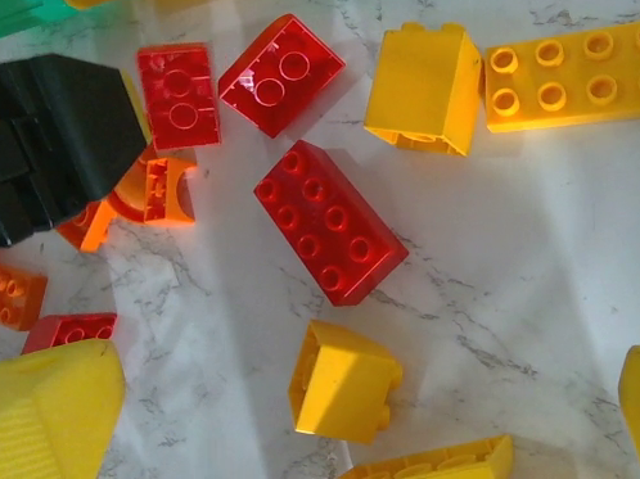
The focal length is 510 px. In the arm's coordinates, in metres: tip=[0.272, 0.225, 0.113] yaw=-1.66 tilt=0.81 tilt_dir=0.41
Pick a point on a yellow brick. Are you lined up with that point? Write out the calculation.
Yellow brick: at (621, 71)
Going straight down, the gripper lands at: (499, 340)
Offset right in the picture ≈ 0.048 m
Offset up in the picture ≈ 0.089 m
Picture right, in the arm's axes = (cos(yaw), sin(yaw)) = (cos(-1.66), sin(-1.66)) = (-0.089, -0.996)
Picture up, in the arm's axes = (-sin(yaw), cos(yaw)) = (0.996, -0.089)
Move = offset right × picture right + offset up × picture up = 0.048 × (-0.089, -0.996) + 0.089 × (0.996, -0.089) = (0.084, -0.056) m
Goal = tip + move = (0.272, 0.225) + (0.084, -0.056) = (0.356, 0.169) m
Length of the move = √(0.084² + (-0.056)²) = 0.101 m
Lined up (within 0.02 m)? 0.101 ≥ 0.02, so no
